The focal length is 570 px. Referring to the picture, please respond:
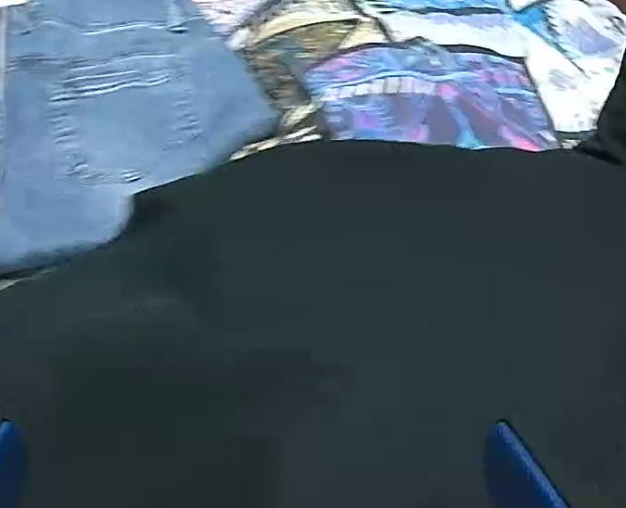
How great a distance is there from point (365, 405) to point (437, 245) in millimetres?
83

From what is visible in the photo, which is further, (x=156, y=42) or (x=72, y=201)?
(x=156, y=42)

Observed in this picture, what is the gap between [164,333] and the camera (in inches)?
8.36

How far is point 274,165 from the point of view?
0.28m

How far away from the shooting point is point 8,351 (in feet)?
0.72

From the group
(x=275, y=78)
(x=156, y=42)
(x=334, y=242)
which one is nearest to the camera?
(x=334, y=242)

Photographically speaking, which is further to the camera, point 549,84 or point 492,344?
point 549,84

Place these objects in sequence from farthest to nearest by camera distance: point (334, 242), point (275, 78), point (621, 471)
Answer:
point (275, 78), point (334, 242), point (621, 471)

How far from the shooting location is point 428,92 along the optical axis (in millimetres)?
356

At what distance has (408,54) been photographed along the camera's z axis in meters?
0.37

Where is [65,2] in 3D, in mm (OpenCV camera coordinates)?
(-231, -244, 470)

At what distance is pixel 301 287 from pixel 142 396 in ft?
0.24

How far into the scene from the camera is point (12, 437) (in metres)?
0.10

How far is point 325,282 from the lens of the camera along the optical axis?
22.0 centimetres

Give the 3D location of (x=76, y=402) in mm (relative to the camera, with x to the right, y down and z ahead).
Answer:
(-89, 57, 197)

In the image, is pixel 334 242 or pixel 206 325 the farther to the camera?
pixel 334 242

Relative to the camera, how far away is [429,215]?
24.9 cm

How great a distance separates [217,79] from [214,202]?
0.669 ft

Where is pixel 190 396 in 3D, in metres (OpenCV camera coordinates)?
(-0.042, 0.050, 0.191)

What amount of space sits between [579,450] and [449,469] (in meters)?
0.05

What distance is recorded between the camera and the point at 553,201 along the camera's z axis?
0.26 metres

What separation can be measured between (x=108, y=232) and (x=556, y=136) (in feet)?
1.08

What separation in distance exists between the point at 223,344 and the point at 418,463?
8.1 centimetres
